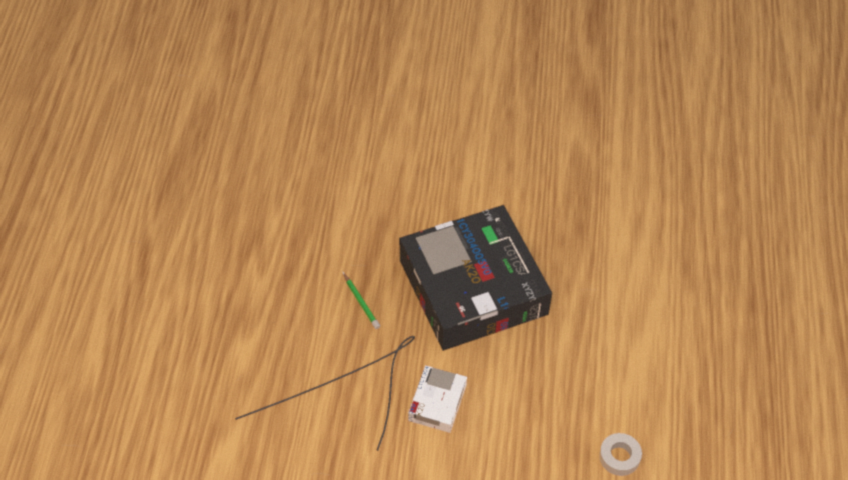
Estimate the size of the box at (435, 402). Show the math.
True size ≈ 9.2 cm
Endpoints: (428, 426), (446, 371)
Size in the image = sqrt((446 - 428)^2 + (426 - 371)^2) = 58 px
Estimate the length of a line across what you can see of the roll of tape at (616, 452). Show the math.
True size ≈ 6.0 cm
Endpoints: (601, 447), (639, 460)
Size in the image = sqrt((639 - 601)^2 + (460 - 447)^2) = 40 px
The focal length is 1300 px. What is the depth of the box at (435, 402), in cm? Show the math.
Depth = focal length * true size / size in the image = 1300 * 9.2 / 58 = 206.2 cm
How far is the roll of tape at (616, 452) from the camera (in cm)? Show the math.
Depth = focal length * true size / size in the image = 1300 * 6.0 / 40 = 195.0 cm
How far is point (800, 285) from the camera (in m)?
2.14
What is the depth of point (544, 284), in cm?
205.2
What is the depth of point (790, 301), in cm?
211.8
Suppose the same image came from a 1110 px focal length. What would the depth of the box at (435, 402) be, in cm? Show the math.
Depth = focal length * true size / size in the image = 1110 * 9.2 / 58 = 176.1 cm
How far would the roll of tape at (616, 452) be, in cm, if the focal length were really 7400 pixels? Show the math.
Depth = focal length * true size / size in the image = 7400 * 6.0 / 40 = 1110.0 cm
